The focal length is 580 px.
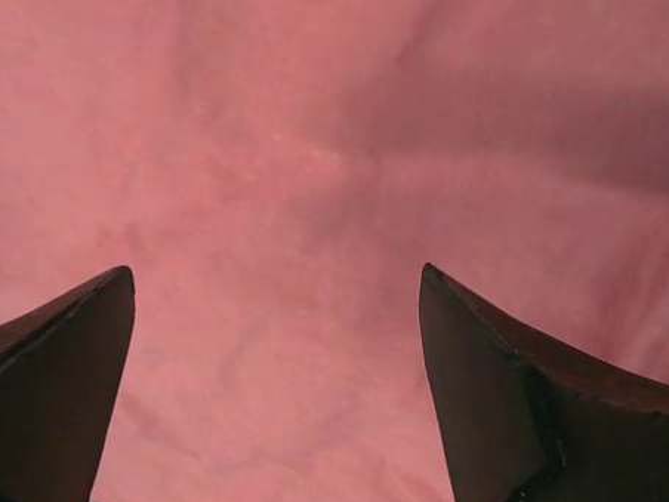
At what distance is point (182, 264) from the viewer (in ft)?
0.888

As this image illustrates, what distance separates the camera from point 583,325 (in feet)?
0.699

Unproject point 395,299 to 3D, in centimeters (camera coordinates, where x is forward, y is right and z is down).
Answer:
(23.7, 2.4, 1.9)

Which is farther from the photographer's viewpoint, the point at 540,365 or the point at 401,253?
the point at 401,253

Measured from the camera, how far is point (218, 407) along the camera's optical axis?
31.0cm

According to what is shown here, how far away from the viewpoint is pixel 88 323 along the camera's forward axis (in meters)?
0.114

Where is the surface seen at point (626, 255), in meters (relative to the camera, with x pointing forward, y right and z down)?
(0.196, 0.095, 0.001)

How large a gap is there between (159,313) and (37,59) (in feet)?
0.437

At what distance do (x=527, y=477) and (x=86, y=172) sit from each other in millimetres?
242

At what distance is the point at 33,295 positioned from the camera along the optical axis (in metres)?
0.326

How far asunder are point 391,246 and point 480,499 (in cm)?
12.9

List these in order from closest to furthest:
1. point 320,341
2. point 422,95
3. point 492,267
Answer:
1. point 422,95
2. point 492,267
3. point 320,341

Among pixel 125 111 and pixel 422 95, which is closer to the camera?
pixel 422 95

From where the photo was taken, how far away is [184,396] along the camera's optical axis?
31.7 centimetres

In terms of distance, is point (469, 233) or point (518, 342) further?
point (469, 233)

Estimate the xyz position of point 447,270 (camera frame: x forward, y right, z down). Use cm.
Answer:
(22.2, 4.2, 0.7)

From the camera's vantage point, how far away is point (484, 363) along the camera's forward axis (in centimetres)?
10.0

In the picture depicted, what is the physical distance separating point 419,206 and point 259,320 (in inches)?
3.87

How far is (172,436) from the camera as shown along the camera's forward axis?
339 millimetres

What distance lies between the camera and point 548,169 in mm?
191

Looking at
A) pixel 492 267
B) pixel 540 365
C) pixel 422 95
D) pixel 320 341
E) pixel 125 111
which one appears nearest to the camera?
pixel 540 365

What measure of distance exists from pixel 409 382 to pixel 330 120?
0.385ft

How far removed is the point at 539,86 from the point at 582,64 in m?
0.013
